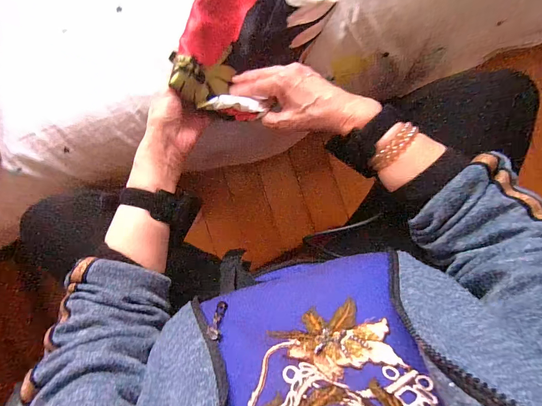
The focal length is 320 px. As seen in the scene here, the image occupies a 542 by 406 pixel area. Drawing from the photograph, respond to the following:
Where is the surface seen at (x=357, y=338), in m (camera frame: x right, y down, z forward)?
(0.059, 0.095, 0.233)

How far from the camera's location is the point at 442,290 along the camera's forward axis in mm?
256

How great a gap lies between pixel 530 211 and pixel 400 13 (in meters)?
0.298

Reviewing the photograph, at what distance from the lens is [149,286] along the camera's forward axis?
33.1 cm

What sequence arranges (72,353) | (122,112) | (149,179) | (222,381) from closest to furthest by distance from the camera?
1. (222,381)
2. (72,353)
3. (149,179)
4. (122,112)

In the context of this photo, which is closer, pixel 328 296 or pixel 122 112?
pixel 328 296

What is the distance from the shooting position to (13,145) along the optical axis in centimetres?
46.6

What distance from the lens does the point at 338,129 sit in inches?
14.07

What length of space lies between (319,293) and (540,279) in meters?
0.158

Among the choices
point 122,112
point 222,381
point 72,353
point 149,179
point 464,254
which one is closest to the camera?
point 222,381

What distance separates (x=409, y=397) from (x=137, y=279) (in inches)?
9.96

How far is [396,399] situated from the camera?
0.187m

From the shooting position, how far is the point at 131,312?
30.8 cm

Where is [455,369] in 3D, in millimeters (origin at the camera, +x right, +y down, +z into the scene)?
(85, 77, 159)

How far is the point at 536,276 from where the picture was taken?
24.5 cm

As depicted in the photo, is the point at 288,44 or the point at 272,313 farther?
the point at 288,44

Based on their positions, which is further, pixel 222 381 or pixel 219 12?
pixel 219 12

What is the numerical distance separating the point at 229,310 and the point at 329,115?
22.7cm

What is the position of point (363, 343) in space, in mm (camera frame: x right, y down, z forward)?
(62, 96, 229)

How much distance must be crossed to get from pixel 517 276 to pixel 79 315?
0.368 meters

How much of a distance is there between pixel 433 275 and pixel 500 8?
42.3 cm

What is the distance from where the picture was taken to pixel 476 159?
0.315m

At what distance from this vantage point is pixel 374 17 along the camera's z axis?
427 millimetres
